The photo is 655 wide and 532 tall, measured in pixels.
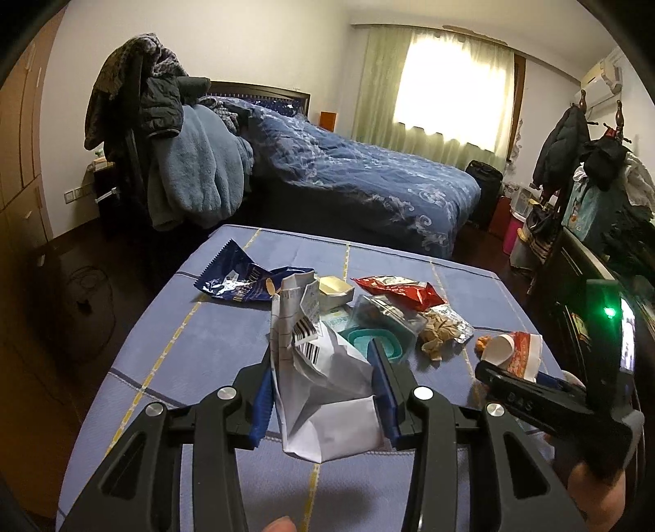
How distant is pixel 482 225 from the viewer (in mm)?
2345

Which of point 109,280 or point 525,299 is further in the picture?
point 525,299

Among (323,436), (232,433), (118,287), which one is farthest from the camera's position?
(118,287)

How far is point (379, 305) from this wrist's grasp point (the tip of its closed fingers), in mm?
119

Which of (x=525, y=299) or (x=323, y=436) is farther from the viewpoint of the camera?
(x=525, y=299)

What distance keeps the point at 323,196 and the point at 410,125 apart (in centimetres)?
283.2

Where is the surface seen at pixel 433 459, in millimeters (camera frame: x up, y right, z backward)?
(-44, 27, -46)

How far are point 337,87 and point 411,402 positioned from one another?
3.81 meters

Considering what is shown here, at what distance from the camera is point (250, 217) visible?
0.82 meters

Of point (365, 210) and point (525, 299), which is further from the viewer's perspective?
point (525, 299)

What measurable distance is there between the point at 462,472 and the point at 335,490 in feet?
0.36

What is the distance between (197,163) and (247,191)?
25.8cm

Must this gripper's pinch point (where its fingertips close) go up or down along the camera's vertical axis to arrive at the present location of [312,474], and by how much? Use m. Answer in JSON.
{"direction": "down", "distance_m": 0.102}

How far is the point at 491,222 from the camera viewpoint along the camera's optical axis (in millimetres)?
2301

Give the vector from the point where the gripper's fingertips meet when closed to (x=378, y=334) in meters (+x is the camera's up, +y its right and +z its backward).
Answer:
(-0.020, 0.056, -0.115)

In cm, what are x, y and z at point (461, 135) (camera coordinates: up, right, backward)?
(175.0, 165.8, -229.1)

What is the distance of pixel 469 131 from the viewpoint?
2215 millimetres

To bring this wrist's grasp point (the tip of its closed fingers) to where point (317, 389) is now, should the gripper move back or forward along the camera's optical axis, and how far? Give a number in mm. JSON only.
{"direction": "back", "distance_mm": 37}

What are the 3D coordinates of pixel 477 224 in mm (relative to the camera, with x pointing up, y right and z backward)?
(636, 1721, -2355)

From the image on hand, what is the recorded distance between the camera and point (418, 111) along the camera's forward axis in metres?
2.45

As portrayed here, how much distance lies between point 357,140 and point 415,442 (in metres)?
3.63

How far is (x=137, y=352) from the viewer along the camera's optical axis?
0.19 meters

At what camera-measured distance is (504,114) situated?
1825 millimetres

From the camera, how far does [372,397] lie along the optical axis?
9.3 centimetres

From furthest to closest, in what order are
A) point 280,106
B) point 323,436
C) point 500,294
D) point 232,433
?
1. point 280,106
2. point 500,294
3. point 323,436
4. point 232,433

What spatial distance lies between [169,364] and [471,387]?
30.1cm

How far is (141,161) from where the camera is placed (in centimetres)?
45.5
